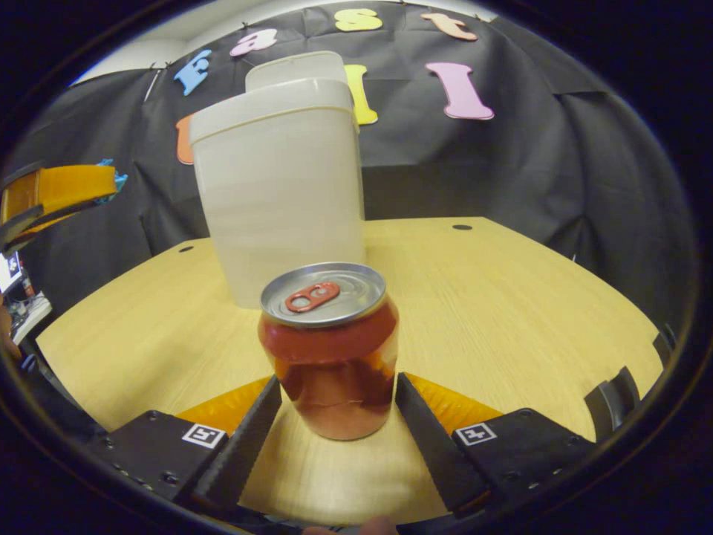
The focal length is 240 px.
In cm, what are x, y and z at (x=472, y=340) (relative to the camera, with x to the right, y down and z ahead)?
(11.2, 7.7, 19.7)

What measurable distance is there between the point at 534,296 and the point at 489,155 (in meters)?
0.568

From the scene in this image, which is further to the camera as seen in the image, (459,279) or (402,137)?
(402,137)

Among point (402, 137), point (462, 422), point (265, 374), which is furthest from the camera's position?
point (402, 137)

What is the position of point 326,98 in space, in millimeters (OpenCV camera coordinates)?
(-26, -192, 179)

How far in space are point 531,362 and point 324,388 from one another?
0.605 feet

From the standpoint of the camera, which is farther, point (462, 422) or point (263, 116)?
point (263, 116)

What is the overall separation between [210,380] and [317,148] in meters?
0.273

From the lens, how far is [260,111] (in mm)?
177

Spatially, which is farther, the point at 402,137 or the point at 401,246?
the point at 402,137

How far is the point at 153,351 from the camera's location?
0.641ft

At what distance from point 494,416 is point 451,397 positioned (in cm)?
3.0

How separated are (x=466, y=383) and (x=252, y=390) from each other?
15.4 cm

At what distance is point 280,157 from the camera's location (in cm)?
20.6

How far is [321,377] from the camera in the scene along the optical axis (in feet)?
0.290

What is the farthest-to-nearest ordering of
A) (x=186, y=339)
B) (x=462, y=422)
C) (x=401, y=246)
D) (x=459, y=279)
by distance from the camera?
(x=401, y=246) → (x=459, y=279) → (x=186, y=339) → (x=462, y=422)

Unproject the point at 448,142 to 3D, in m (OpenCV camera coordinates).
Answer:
(0.278, -0.422, 0.579)

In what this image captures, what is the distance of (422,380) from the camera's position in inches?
5.00

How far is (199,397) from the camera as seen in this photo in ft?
0.475

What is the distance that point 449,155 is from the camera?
1.966ft

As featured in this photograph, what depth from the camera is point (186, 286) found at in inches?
14.75

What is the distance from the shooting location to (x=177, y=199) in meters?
0.738

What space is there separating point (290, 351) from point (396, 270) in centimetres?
30.3
